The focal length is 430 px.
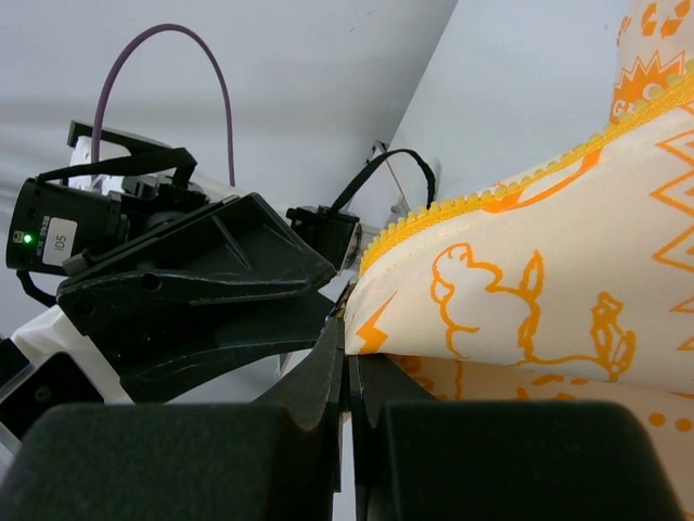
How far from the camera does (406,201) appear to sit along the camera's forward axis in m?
0.645

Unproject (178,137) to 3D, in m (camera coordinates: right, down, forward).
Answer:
(-0.331, -0.241, 0.796)

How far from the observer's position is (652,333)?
9.6cm

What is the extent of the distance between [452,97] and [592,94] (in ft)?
0.875

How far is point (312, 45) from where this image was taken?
74.2 centimetres

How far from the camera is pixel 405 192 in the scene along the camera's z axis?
2.140ft

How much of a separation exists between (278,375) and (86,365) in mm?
905

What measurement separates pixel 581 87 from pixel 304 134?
0.572 metres

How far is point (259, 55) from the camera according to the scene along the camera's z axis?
74.2cm

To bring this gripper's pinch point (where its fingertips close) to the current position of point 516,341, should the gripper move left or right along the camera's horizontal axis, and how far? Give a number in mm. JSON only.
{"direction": "right", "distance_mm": 41}

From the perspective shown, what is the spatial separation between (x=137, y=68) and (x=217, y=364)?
714mm

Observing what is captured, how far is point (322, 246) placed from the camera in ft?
1.683

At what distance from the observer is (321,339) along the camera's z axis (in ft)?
0.395

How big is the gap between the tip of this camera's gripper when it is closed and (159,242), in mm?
101

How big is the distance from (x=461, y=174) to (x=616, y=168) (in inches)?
16.97

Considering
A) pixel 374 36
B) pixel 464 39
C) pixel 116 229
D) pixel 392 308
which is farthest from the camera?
pixel 374 36

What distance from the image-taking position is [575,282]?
0.312ft

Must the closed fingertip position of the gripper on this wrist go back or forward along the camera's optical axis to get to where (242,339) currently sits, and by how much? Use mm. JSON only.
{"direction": "forward", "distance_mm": 42}

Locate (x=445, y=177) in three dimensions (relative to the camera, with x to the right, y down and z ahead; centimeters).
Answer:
(11.7, -11.4, 55.1)

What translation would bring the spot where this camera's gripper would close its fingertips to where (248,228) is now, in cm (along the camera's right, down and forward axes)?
(-4.9, -4.0, 6.1)

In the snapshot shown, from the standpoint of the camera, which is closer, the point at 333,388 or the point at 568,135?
the point at 333,388

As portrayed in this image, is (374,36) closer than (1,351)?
No

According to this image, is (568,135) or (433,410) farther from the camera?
(568,135)

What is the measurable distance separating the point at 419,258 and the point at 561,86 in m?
0.369

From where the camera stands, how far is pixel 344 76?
0.781 metres

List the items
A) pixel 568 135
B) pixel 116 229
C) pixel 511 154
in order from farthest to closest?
pixel 511 154 > pixel 568 135 > pixel 116 229

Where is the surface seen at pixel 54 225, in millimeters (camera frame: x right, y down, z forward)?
(-169, -23, 238)
